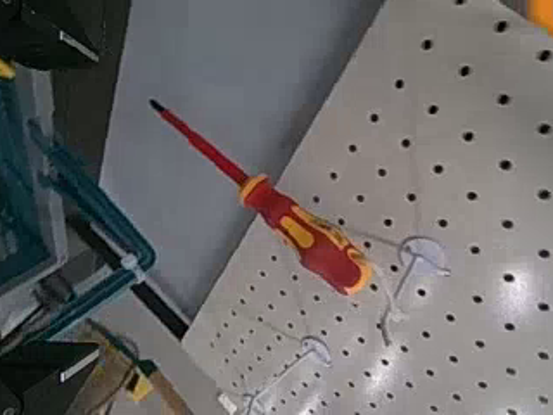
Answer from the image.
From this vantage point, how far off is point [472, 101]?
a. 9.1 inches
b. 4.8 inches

a

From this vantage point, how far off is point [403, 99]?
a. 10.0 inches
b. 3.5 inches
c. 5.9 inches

a

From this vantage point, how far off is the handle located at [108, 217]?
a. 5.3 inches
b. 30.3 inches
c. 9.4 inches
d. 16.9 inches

c

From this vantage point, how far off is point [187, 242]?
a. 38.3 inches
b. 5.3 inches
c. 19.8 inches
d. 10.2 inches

c

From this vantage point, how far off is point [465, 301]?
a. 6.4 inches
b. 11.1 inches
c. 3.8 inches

b

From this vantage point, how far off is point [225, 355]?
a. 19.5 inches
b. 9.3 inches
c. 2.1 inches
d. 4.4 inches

a

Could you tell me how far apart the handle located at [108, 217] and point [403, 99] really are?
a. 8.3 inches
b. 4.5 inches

a

